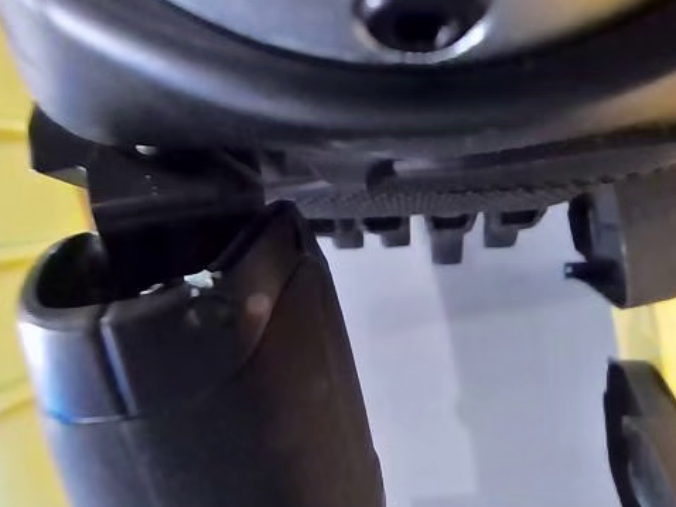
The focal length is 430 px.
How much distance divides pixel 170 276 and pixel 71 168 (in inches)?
0.99

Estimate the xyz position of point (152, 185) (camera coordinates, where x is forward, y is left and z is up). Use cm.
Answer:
(6.7, 2.8, 1.0)

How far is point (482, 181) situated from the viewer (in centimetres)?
7.0

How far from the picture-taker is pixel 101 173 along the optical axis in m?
0.069

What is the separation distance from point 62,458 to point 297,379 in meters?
0.032

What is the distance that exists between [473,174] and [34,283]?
0.067 meters

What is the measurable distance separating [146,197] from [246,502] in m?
0.047

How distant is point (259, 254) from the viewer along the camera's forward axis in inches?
2.51

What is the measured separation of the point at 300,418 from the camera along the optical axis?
64mm

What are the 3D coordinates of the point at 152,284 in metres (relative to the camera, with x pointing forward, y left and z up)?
(0.067, 0.028, -0.005)

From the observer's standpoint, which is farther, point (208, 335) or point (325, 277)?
point (325, 277)

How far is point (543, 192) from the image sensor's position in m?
0.074

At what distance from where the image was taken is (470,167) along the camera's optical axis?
6.6cm

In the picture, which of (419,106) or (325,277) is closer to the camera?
(419,106)

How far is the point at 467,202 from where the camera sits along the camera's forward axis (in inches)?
3.21

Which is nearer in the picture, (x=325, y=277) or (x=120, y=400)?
(x=120, y=400)

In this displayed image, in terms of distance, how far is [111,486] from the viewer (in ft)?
0.188

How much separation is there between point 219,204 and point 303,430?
0.121 ft

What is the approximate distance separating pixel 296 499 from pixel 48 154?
0.227 ft

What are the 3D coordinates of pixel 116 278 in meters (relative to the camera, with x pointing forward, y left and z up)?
(0.070, 0.035, -0.004)

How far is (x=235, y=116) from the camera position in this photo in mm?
56
